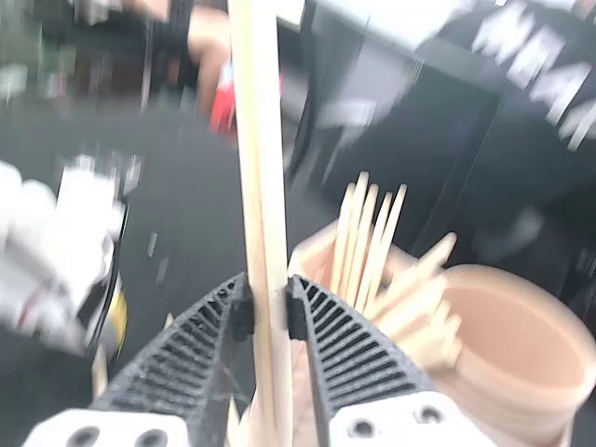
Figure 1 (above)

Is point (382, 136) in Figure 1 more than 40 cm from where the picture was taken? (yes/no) Yes
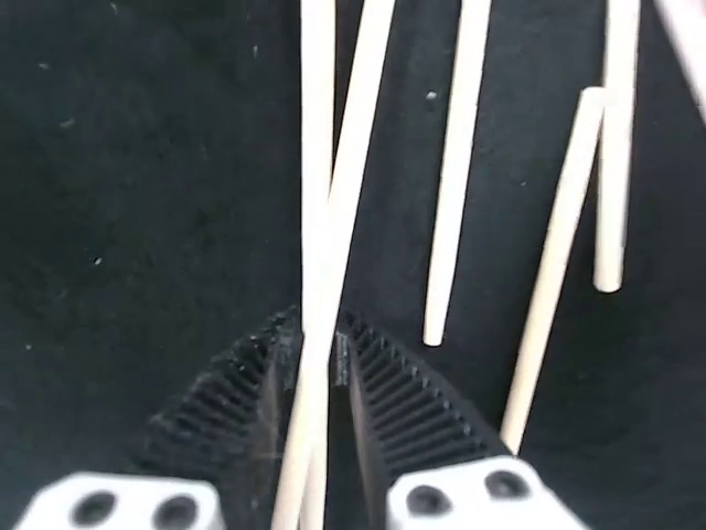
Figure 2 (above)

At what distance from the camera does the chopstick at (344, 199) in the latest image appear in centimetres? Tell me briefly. That's 12.0 cm.
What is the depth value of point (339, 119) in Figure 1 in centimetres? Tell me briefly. Around 78.0 cm.
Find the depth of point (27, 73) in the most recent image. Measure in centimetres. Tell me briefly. About 11.2 cm from the camera.
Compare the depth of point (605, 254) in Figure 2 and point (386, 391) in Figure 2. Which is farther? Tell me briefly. Point (605, 254) in Figure 2 sits farther back.
